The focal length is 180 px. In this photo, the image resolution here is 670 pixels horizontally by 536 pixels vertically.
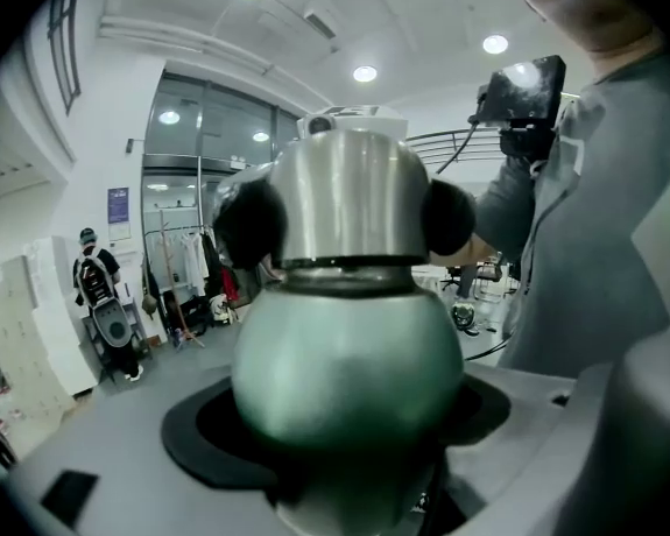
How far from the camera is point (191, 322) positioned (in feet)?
7.020

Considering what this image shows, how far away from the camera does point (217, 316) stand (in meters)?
2.372

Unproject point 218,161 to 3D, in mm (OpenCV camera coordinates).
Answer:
(-2069, -1899, 2567)

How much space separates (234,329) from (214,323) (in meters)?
0.528

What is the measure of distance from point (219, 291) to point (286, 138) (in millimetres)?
3944

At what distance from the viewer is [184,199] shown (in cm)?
228.8

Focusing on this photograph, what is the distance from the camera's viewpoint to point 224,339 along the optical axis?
2039 millimetres

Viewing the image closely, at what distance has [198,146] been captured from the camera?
230.1 centimetres

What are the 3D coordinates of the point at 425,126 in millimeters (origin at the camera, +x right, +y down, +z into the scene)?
(2207, -3557, 3412)

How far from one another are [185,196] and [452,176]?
5344 millimetres

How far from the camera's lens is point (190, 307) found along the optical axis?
2.758 meters

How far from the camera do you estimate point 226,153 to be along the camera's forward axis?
9.036 ft

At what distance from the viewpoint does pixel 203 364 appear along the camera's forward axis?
60.04 inches

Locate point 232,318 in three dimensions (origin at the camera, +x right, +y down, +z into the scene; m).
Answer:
(-1.689, 0.820, 2.618)

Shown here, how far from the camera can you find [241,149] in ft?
9.819

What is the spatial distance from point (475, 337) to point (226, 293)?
3.626 metres
